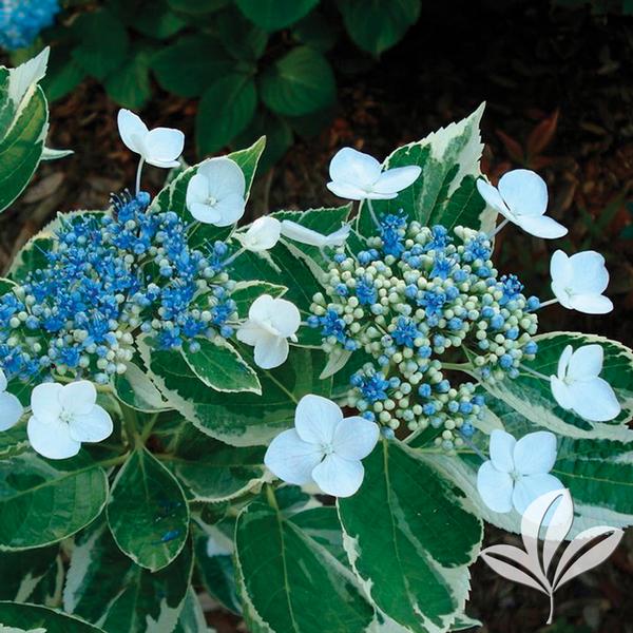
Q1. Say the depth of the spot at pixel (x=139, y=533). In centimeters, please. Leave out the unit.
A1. 58.8

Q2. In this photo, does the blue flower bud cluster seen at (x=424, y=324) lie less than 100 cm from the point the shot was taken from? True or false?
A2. True

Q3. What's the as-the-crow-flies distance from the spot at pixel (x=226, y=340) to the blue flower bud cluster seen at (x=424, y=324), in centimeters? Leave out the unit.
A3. 7.5

